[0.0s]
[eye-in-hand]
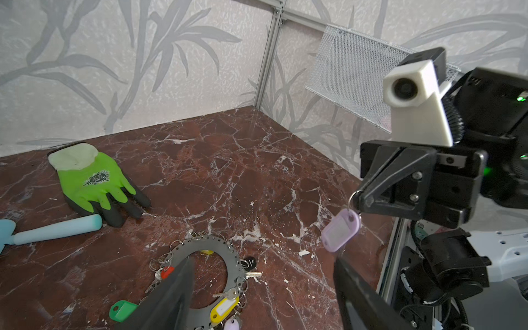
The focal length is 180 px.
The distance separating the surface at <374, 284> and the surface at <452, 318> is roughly 16.3 cm.
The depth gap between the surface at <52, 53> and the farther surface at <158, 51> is 13.5 cm.
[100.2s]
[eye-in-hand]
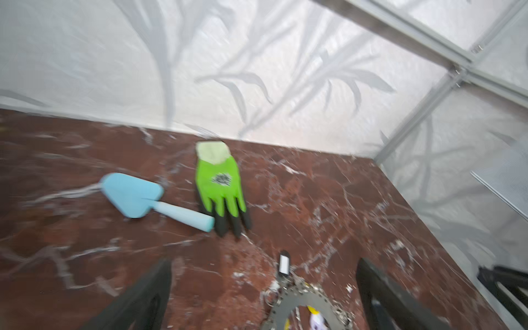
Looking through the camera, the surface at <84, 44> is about 36.2 cm away.
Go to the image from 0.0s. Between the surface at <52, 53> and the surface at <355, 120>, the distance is 83.2 cm.
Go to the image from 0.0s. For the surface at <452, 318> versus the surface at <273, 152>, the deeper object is the surface at <273, 152>.
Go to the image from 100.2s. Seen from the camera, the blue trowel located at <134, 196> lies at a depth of 32.7 cm.
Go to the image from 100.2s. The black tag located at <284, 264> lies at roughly 34.9 cm from the camera.
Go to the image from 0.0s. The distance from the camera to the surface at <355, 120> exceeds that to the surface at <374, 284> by 28.7 cm.
